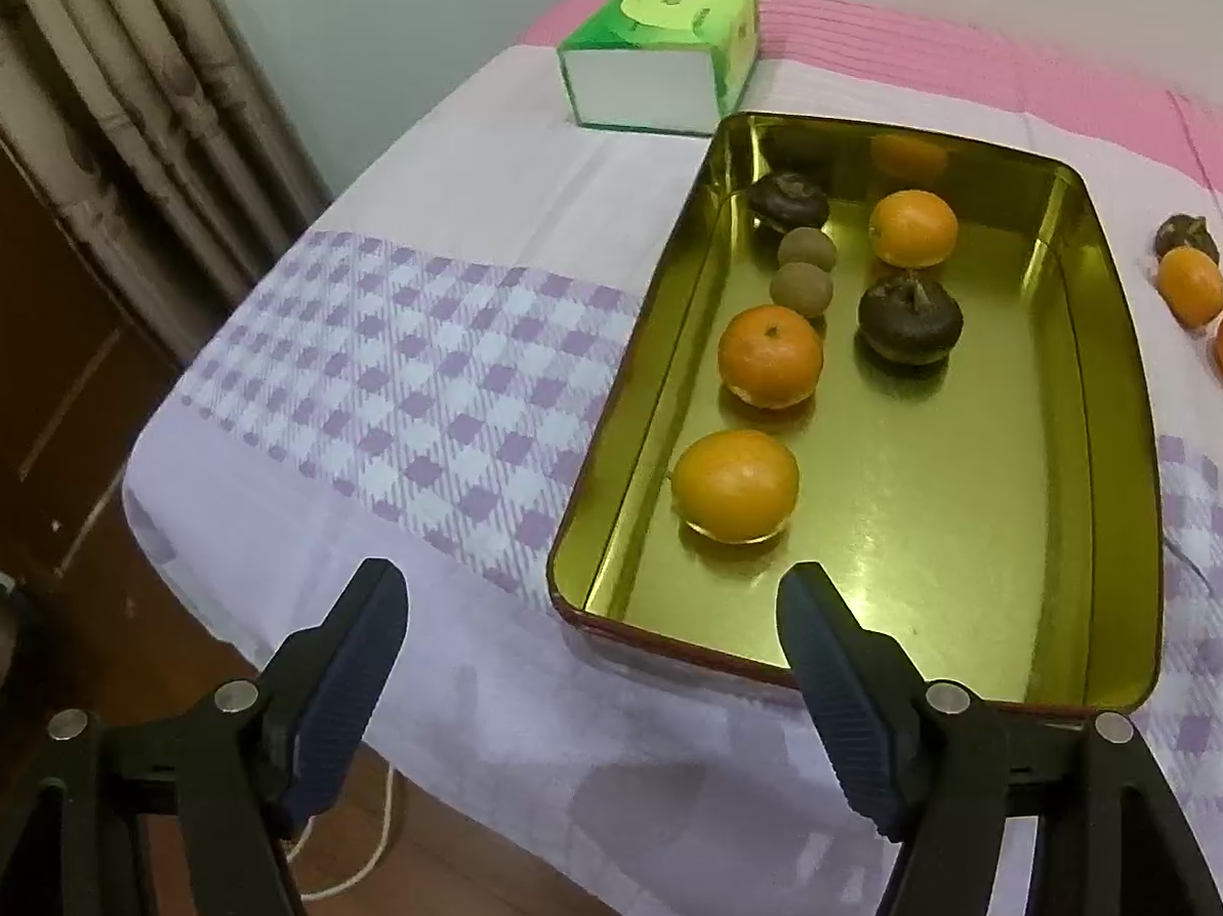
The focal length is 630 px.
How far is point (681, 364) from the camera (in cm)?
24.1
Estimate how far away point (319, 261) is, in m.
0.342
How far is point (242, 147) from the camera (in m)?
0.933
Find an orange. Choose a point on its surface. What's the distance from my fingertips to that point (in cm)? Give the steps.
Where the fingertips would meet: pixel (586, 565), depth: about 13.1 cm
Orange: pixel (731, 477), depth: about 18.1 cm
Ahead = object depth - fingertip depth = 18.1 - 13.1 = 5.0 cm
Right of the fingertips: about 4.2 cm
Down from the fingertips: about -1.2 cm
Straight-line distance = sqrt(ahead^2 + right^2 + down^2) = sqrt(5.0^2 + 4.2^2 + (-1.2)^2) = 6.6 cm
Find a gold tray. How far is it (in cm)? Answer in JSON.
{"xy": [982, 505], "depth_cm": 18.8}
